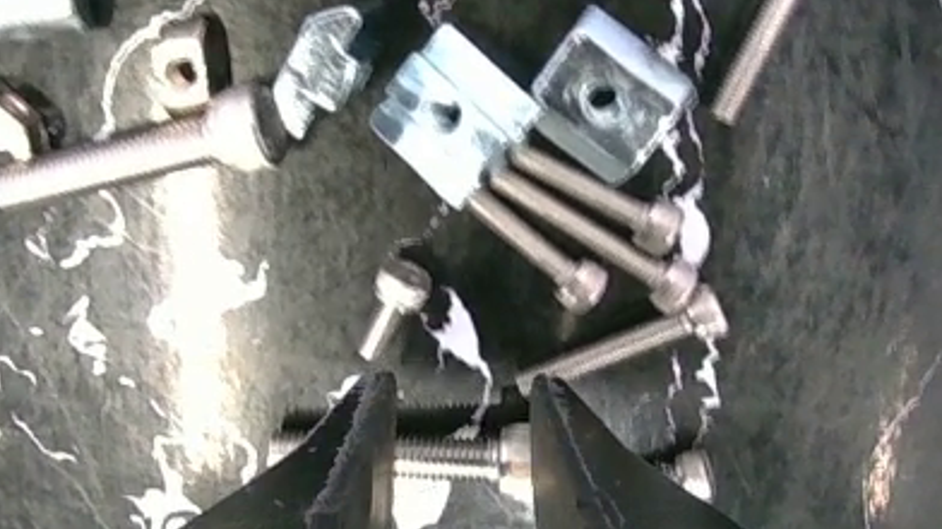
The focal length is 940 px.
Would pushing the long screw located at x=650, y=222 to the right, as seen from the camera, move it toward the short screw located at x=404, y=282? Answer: No.
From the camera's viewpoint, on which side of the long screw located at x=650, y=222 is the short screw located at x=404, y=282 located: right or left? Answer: Left.
